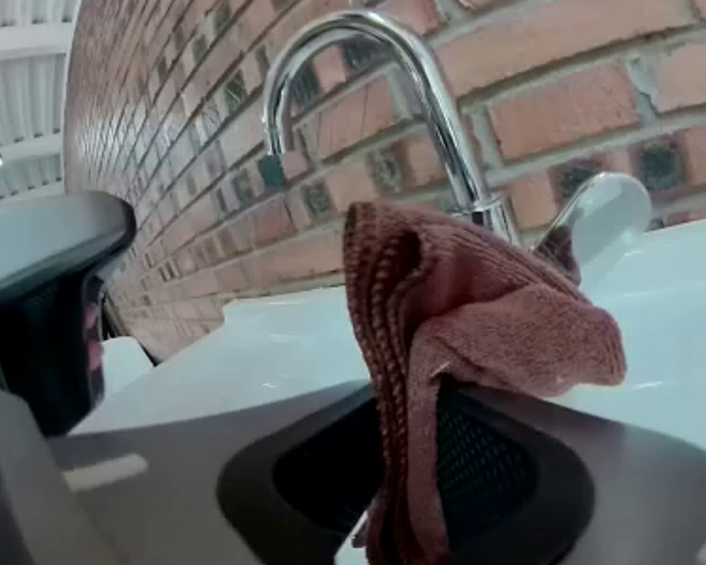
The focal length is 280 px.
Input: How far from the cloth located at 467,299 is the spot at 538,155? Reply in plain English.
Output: The direct distance between the spot at 538,155 and the cloth located at 467,299 works out to 16.6 centimeters.
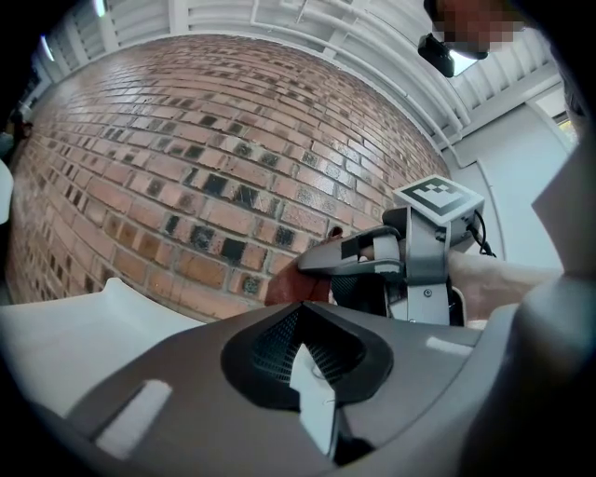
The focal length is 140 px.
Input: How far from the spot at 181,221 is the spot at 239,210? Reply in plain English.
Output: The direct distance between the spot at 239,210 and the spot at 181,221 works out to 13.5 centimeters.
